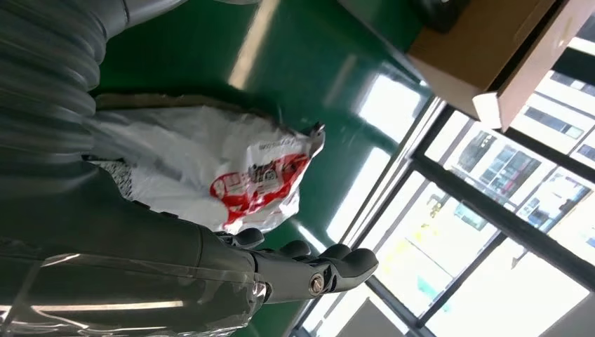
Depth estimate for the point at column 518, row 23, please. Report lengths in centimetres.

Roughly 33.1 centimeters.

Distance of the point at column 445, row 62 from the lens in centimetres?

Roughly 37.3 centimeters.

Camera distance of the point at column 419, row 29 in centimetres?

Roughly 39.3 centimeters.

How far is the point at column 415, row 28 from me, looking through this camera in centimetres?

Roughly 38.7 centimeters.

distance from the point at column 518, row 23 to the point at column 419, row 29 in centimetres?

Roughly 10.4 centimeters.

Give an estimate of the distance between the point at column 445, row 62 and the point at column 415, row 28. Report lengths in centimetres.

Roughly 5.8 centimeters.

